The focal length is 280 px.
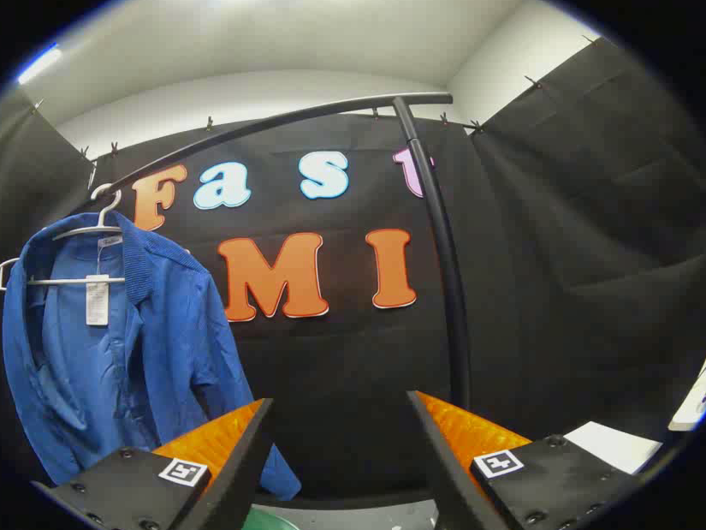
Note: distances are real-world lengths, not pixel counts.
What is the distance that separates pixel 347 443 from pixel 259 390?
42.0 cm

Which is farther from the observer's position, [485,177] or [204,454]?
[485,177]

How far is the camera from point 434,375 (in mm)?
929

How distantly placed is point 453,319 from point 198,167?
1275 mm

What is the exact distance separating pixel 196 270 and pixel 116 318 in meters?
0.18

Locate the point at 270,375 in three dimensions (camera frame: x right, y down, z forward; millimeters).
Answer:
(-290, 447, 876)

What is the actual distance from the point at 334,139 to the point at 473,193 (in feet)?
2.24

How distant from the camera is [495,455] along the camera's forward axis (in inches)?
2.46

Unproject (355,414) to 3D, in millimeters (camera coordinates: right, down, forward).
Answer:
(19, 628, 880)

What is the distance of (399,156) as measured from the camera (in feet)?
3.66

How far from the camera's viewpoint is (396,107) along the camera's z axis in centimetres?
26.6

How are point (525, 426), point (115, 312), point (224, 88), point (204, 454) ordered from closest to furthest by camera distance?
point (204, 454) → point (115, 312) → point (525, 426) → point (224, 88)

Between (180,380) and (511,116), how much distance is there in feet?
5.17

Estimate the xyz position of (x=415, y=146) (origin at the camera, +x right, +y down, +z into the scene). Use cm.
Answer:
(6.3, -13.3, 24.5)

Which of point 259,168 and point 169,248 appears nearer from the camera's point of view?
point 169,248

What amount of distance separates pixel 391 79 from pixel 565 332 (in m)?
2.84

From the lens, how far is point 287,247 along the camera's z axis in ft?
3.23

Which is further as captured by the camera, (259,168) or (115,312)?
(259,168)

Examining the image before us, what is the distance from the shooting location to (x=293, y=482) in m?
0.43

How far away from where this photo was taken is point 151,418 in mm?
323

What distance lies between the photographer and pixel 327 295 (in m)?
0.96

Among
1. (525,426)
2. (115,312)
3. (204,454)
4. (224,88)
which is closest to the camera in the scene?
(204,454)

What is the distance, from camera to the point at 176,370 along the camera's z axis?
0.35 metres
